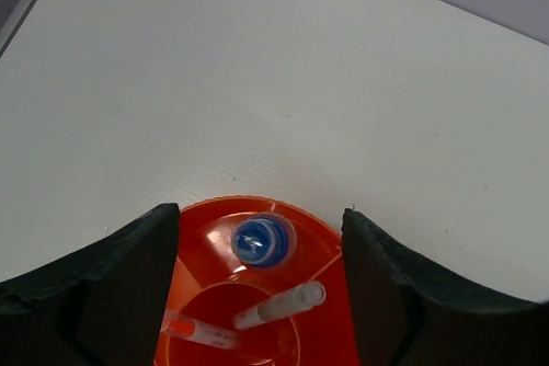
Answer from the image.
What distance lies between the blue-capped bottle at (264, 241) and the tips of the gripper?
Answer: That's about 1.9 cm.
